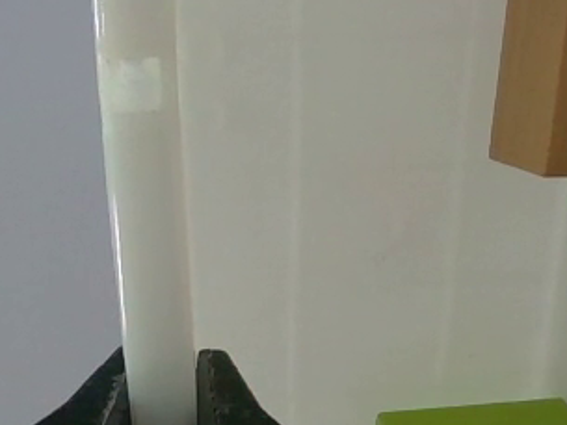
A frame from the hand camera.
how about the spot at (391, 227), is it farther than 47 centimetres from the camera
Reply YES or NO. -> NO
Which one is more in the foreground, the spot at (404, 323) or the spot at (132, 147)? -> spot at (132, 147)
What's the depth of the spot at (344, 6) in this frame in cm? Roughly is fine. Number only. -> 19
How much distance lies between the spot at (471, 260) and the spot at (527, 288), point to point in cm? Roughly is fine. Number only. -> 2
